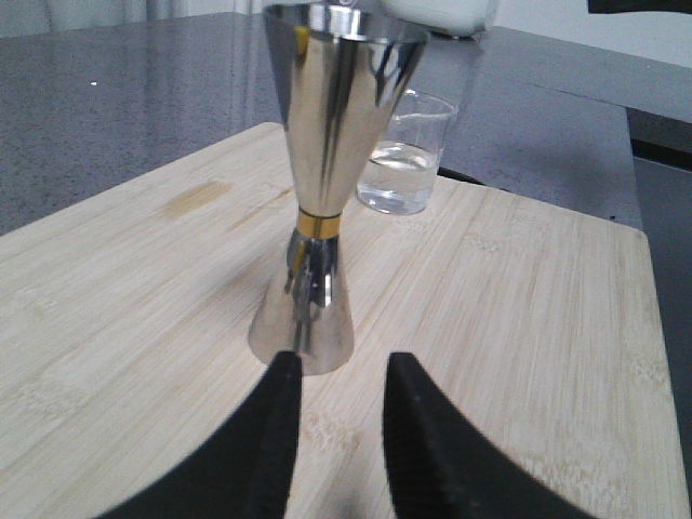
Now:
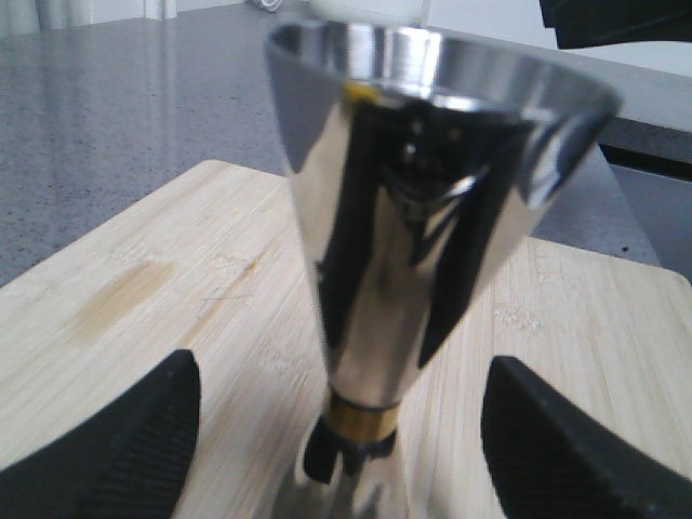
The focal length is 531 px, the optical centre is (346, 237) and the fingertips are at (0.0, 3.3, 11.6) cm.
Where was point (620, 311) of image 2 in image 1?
[571, 248]
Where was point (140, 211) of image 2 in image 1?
[213, 150]
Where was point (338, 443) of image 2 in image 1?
[301, 238]
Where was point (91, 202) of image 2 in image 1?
[178, 147]
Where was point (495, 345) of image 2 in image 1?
[456, 255]
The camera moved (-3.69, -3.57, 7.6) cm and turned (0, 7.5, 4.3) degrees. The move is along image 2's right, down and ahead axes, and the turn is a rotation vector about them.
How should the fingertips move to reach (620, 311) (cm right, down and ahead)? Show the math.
In image 1: (571, 248)
Lens distortion: small
Without the rotation = (571, 248) rotated by (0, -7.5, -4.3) degrees = (493, 234)
Parallax in x = 493 - 620 = -127 px
Pixels from centre = 493 - 346 = 147 px
Depth = (focal length * move right - pixels from centre * move ahead) / parallax = (531 * (-3.69) - 147 * 7.6) / (-127) = (-1959.39 - 1117.2) / (-127) = -3076.59 / (-127) = 24.2 cm
Right of the camera = (x - centre x) * depth / focal length = (620 - 346) * 24.2 / 531 = 12.5 cm
Down from the camera = (y - centre y) * depth / focal length = (311 - 237) * 24.2 / 531 = 3.4 cm
Offset = (right, down, depth) - fingertips = (12.5, 3.4, 24.2) - (0.0, 3.3, 11.6) = (12.5, 0.1, 12.6) cm
If I closed now, would that point be between the fingertips? no
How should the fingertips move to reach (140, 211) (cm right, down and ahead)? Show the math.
In image 1: (213, 150)
Lens distortion: small
Without the rotation = (213, 150) rotated by (0, -7.5, -4.3) degrees = (130, 160)
Parallax in y = 160 - 211 = -51 px
Pixels from centre = 160 - 237 = -77 px
Depth = (focal length * move down - pixels from centre * move ahead) / parallax = (531 * (-3.57) - (-77) * 7.6) / (-51) = (-1895.67 - (-585.2)) / (-51) = -1310.47 / (-51) = 25.7 cm
Right of the camera = (x - centre x) * depth / focal length = (140 - 346) * 25.7 / 531 = -10.0 cm
Down from the camera = (y - centre y) * depth / focal length = (211 - 237) * 25.7 / 531 = -1.3 cm
Offset = (right, down, depth) - fingertips = (-10.0, -1.3, 25.7) - (0.0, 3.3, 11.6) = (-10.0, -4.6, 14.1) cm
If I closed now, would that point be between the fingertips? no
